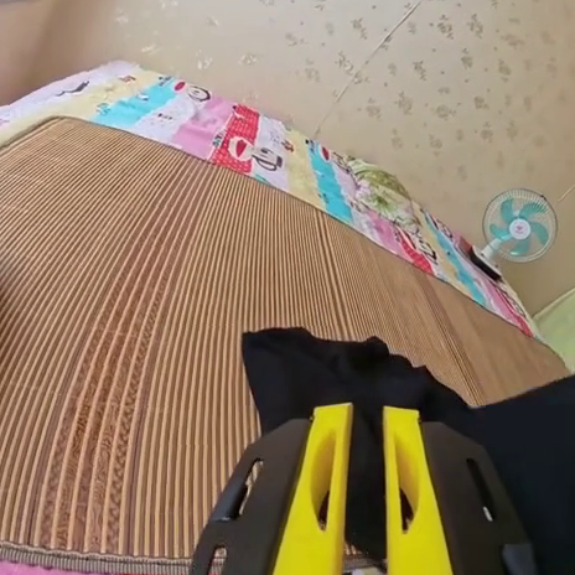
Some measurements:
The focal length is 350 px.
Input: Would you say pixel (265, 193) is behind pixel (554, 332), depth-wise, from the camera's view? Return a boolean.
Output: false
Input: What's the camera's distance to pixel (148, 314), in centimeters? A rough figure will do.
Output: I'd estimate 47 cm.
Input: I'd like the distance from the camera to pixel (258, 213). (in centimeters) A rough figure will do.
Output: 86 cm or so.
Input: How far apart are pixel (138, 518) and pixel (148, 314) in real space, point to point, in centimeters? A rough figure will do.
Output: It's about 27 cm.
Input: Tell me the distance between pixel (215, 404) and pixel (554, 332). (in centimeters) A rough figure will do.
Output: Just about 286 cm.
Input: Distance of pixel (215, 404) from the lens, in centimeters? A rough figure will do.
Output: About 40 cm.
Input: Compute the depth of pixel (138, 518) in camera coordinates. (in centimeters) A rough figure will do.
Output: 26 cm or so.
Input: From the camera, how far is pixel (76, 357), in centimeters? A rough figure will do.
Output: About 38 cm from the camera.
